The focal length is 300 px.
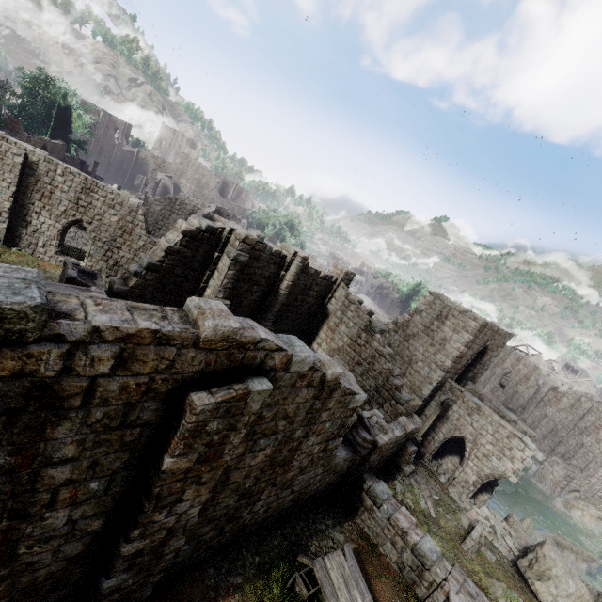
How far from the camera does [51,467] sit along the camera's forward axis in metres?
3.80

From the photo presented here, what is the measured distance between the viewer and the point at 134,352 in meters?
3.64

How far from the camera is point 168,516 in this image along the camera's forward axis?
530 cm

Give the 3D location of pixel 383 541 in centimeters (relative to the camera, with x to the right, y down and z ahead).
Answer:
(314, 918, 1149)

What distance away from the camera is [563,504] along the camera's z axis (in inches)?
1169

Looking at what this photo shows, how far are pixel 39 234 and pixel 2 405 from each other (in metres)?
22.7

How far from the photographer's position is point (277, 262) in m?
16.9

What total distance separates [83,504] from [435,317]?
20862 mm

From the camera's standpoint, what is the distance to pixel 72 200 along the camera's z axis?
19469mm

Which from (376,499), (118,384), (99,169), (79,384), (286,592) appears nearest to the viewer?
(79,384)

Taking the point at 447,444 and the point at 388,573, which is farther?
the point at 447,444

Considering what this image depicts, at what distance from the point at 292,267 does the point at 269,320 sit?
11.3ft

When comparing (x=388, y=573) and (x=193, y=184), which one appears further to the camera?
(x=193, y=184)

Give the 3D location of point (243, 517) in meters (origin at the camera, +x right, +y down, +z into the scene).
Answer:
(-1.62, 6.07, 8.43)

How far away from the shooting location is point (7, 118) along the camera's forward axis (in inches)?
1143

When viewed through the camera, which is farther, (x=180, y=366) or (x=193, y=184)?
(x=193, y=184)

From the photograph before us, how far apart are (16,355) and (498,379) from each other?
5681 cm

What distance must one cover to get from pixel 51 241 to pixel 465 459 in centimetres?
3017

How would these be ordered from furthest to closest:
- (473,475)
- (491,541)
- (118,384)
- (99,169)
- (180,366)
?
(99,169), (473,475), (491,541), (180,366), (118,384)

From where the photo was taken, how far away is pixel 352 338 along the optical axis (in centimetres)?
1942

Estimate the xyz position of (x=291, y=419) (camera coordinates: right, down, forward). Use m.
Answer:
(-0.23, 2.76, 7.04)

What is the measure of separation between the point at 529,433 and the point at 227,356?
73.9ft

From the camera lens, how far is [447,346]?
65.2ft
